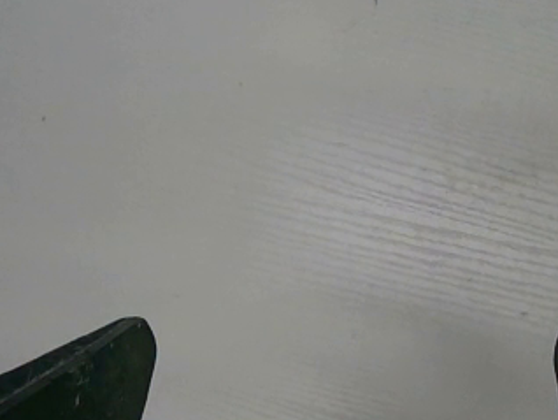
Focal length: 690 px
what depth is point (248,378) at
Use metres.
0.313 m.
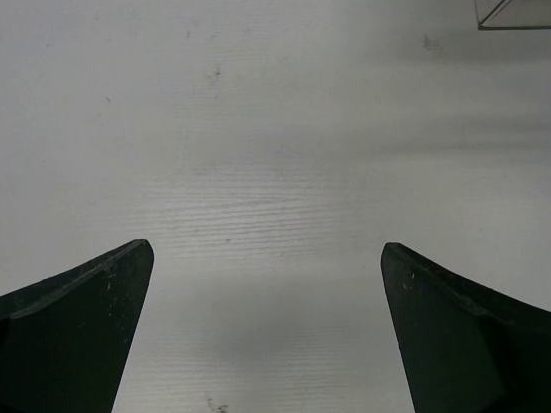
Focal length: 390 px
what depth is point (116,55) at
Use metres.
0.338 m.
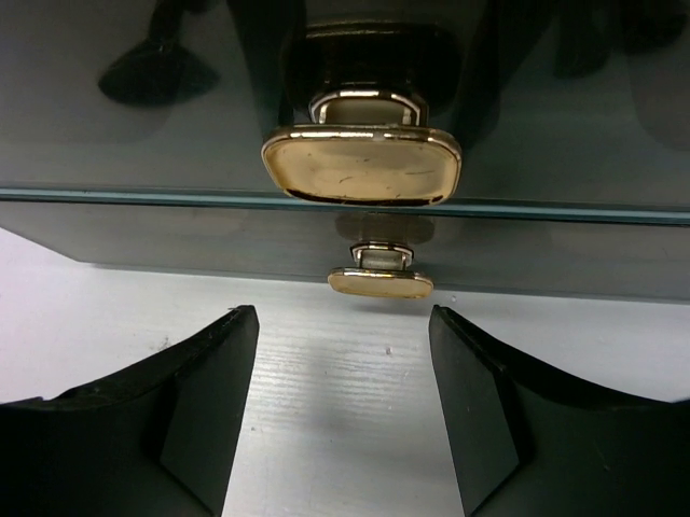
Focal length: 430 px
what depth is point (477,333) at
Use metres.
0.112 m.
